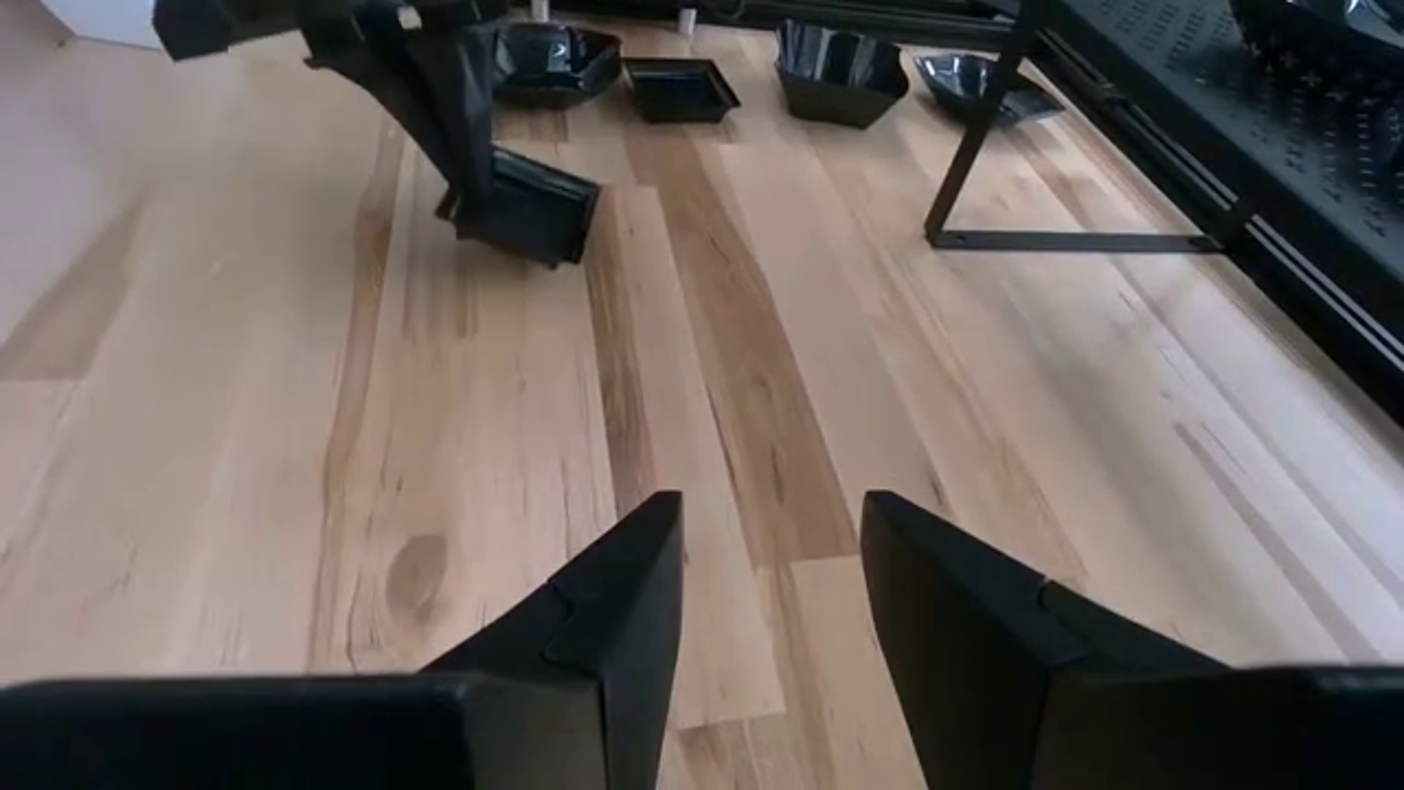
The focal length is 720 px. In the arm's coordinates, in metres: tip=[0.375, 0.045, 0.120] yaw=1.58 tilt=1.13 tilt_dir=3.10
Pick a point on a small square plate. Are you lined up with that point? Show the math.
Small square plate: at (685, 95)
Where the gripper would land if lowered straight down: (699, 775)
Gap right in the picture ~ -0.020 m
Gap up in the picture ~ 0.378 m
Picture right, in the arm's axes = (cos(yaw), sin(yaw)) = (cos(1.58), sin(1.58)) = (-0.009, 1.000)
Picture up, in the arm's axes = (-sin(yaw), cos(yaw)) = (-1.000, -0.009)
Move = gap right * picture right + gap up * picture up = -0.020 * (-0.009, 1.000) + 0.378 * (-1.000, -0.009) = (-0.378, -0.023) m
New position = tip + move = (0.375, 0.045) + (-0.378, -0.023) = (-0.003, 0.022) m
Length of the move = sqrt((-0.378)**2 + (-0.023)**2) = 0.379 m
Lined up (within 0.02 m)? 0.379 >= 0.02, so no
